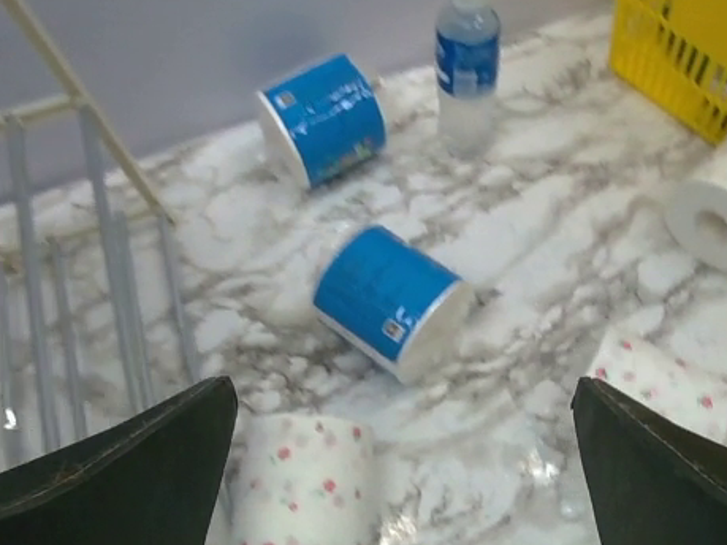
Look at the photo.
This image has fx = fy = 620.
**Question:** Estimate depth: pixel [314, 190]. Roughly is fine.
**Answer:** Roughly 72cm

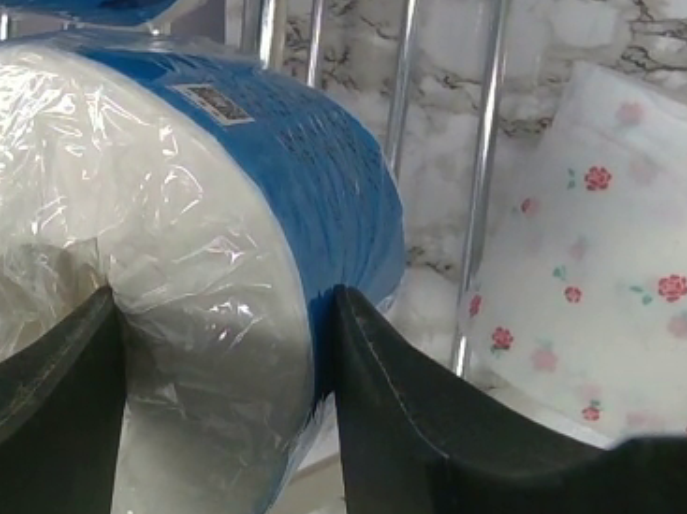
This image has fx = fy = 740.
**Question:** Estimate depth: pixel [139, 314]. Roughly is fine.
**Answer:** Roughly 13cm

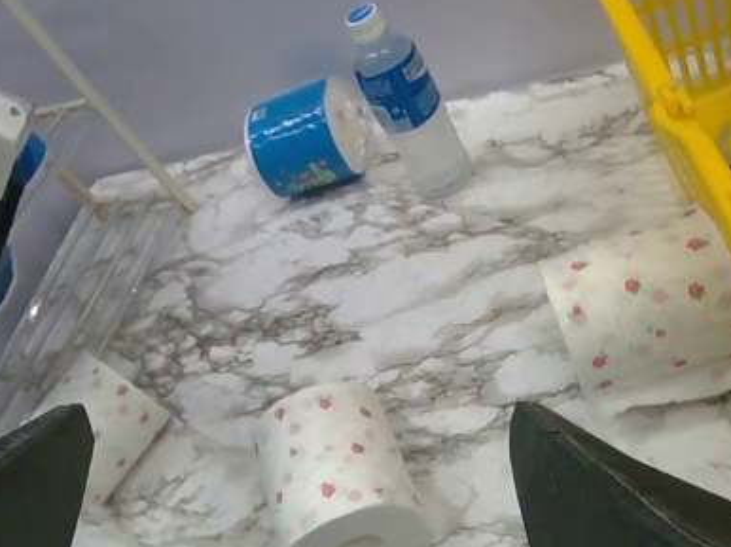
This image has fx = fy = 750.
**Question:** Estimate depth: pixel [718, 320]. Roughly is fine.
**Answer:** Roughly 49cm

